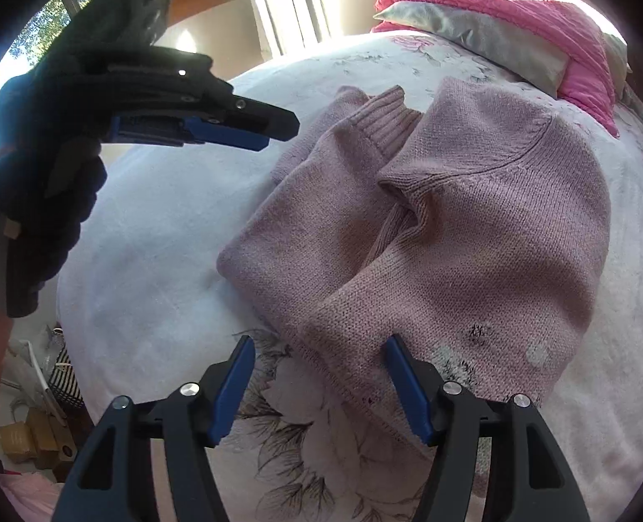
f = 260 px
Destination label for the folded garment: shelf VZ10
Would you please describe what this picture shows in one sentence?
A pinkish-mauve knitted sweater lies partly folded on a bed with a floral-patterned white cover, with dark gripper jaws with blue tips at the bottom and another black gripper-like device at the upper left.
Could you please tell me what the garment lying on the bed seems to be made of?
Knitted yarn
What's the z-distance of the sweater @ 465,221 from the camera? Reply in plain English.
Depth: 0.125 m.
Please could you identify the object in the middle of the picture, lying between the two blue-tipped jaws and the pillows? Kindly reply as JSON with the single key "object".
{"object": "sweater"}
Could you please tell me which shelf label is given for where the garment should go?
Shelf VZ10
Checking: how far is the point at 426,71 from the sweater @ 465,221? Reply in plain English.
Somewhere around 0.360 m.
